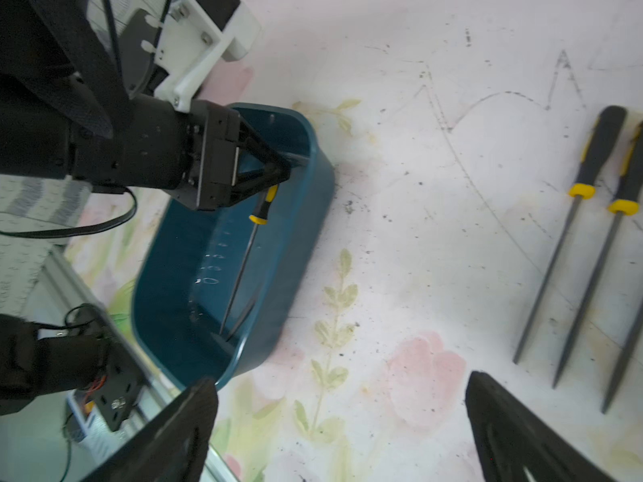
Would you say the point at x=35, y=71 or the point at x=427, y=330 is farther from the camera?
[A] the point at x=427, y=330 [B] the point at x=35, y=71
A

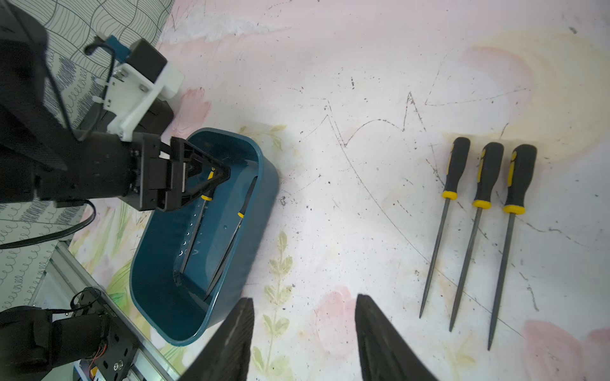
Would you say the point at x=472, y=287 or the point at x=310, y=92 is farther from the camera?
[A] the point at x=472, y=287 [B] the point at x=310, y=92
B

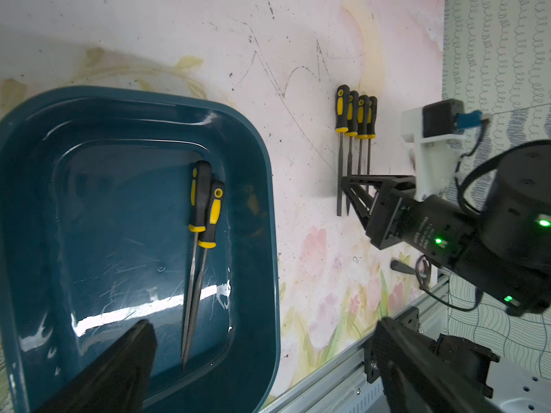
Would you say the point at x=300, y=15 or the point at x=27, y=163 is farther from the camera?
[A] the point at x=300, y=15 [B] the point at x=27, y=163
A

